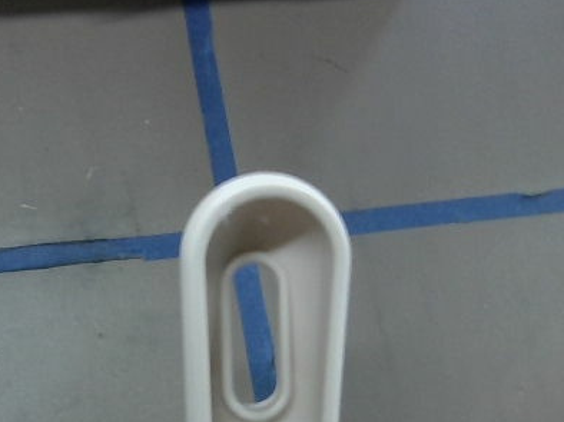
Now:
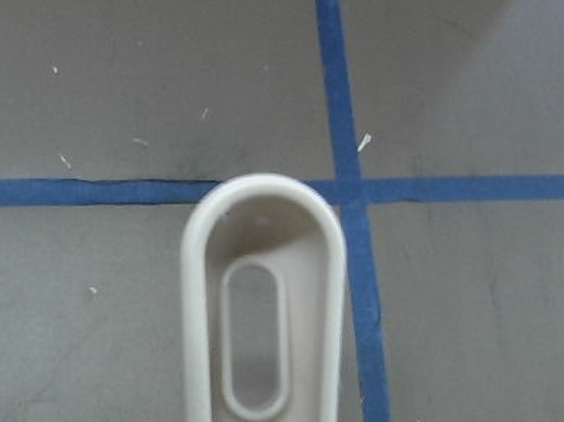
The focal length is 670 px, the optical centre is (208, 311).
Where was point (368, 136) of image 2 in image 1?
hidden
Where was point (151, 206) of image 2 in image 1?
[44, 270]
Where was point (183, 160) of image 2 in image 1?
[73, 222]
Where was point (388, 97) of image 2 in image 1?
[269, 140]
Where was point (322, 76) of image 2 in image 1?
[203, 125]
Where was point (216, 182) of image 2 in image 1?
[107, 240]
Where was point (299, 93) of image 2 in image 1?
[182, 144]
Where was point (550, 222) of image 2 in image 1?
[431, 247]
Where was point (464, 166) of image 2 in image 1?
[346, 201]
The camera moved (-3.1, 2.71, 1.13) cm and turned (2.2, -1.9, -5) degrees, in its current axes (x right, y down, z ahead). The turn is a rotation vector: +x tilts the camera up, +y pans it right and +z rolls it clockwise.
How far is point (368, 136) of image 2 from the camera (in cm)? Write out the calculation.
Match in image 1: hidden, so can't triangulate
Depth by eye ~ 25.4 cm
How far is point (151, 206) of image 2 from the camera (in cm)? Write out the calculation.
Match in image 1: (44, 270)
Lens distortion: small
Without the rotation = (44, 270) rotated by (-2.2, 1.9, 5) degrees = (71, 283)
Parallax in x = 71 - 151 = -80 px
Pixels from centre = 71 - 208 = -137 px
Depth = (focal length * move right - pixels from centre * move ahead) / parallax = (670 * (-3.1) - (-137) * 1.13) / (-80) = (-2077 - (-154.81)) / (-80) = -1922.19 / (-80) = 24.0 cm
